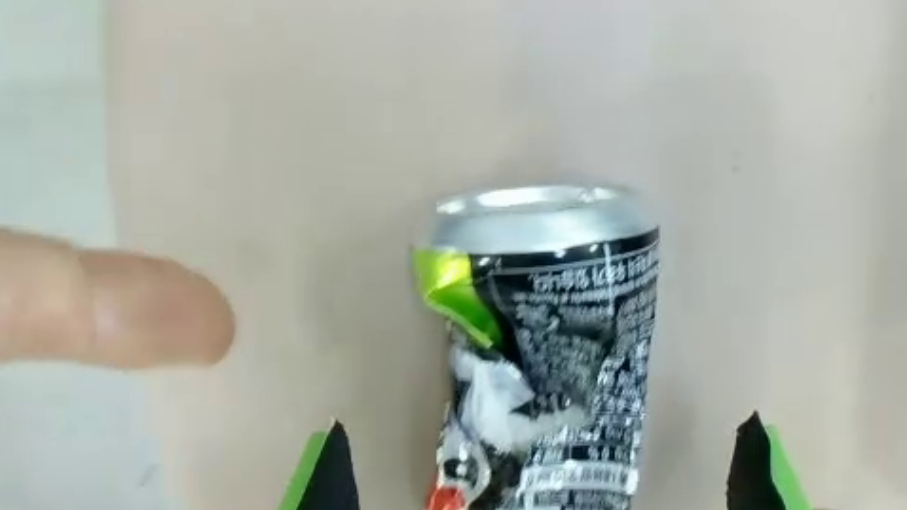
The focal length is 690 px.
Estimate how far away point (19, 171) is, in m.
0.933
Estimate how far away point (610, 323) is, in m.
0.124
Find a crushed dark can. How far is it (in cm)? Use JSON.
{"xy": [545, 368], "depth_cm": 12.7}
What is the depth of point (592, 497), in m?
0.135
